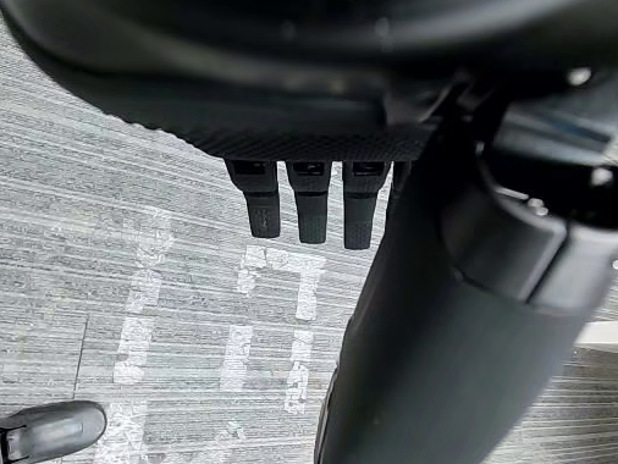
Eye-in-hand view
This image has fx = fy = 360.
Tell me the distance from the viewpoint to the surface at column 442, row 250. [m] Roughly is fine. 0.05 metres
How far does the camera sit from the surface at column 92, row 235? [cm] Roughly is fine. 56 centimetres
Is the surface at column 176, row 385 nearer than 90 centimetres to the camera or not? yep
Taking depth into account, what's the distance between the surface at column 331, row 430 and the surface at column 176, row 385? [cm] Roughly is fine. 58 centimetres
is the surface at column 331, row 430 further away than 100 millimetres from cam nope
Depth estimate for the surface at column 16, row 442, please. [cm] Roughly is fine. 44 centimetres
